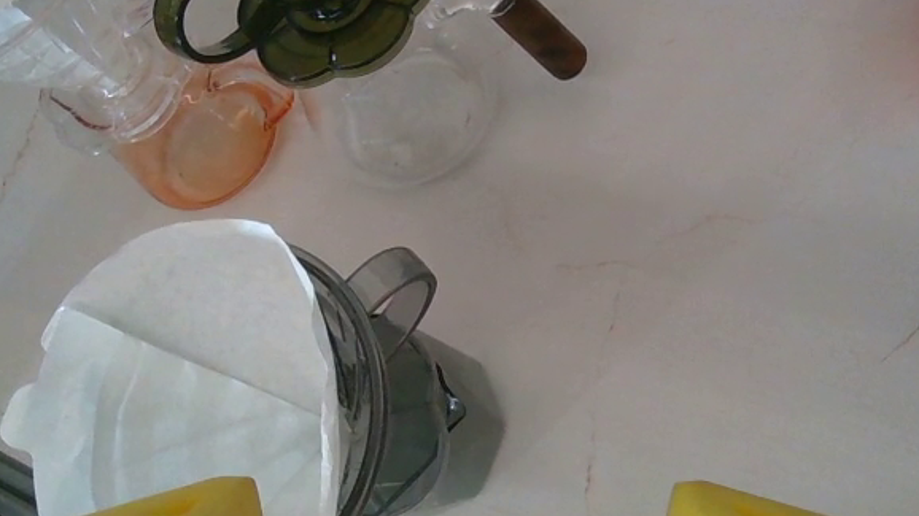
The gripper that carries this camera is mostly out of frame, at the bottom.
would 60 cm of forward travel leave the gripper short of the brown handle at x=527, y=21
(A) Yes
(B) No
(B)
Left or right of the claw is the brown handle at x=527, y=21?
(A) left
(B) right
(B)
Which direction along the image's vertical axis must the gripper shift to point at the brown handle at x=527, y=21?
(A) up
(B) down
(A)
